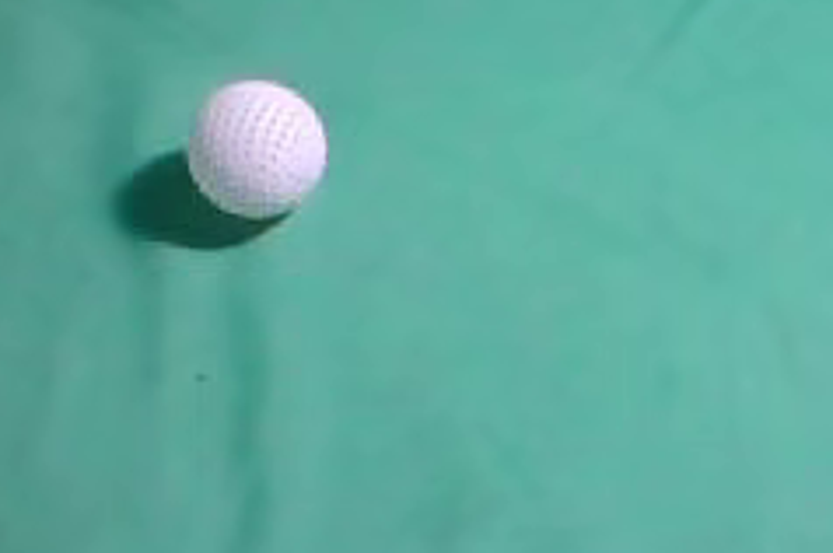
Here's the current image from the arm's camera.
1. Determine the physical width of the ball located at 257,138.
3.8 centimeters
